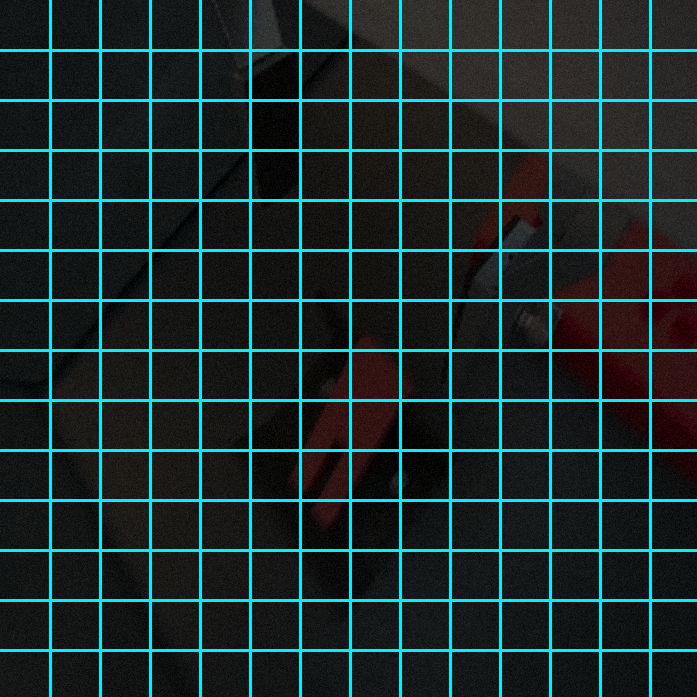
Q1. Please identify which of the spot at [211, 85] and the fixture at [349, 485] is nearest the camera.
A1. The fixture at [349, 485].

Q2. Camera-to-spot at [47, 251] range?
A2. 36.5 cm.

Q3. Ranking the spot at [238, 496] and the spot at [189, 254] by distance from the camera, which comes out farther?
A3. The spot at [189, 254].

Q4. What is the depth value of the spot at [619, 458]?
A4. 30.0 cm.

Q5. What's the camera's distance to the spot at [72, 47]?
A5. 34.4 cm.

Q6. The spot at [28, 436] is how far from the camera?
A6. 36.1 cm.

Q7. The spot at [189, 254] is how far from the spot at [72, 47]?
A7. 15.1 cm.

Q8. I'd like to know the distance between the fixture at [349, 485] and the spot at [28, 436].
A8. 28.4 cm.

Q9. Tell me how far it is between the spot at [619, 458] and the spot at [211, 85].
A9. 40.5 cm.

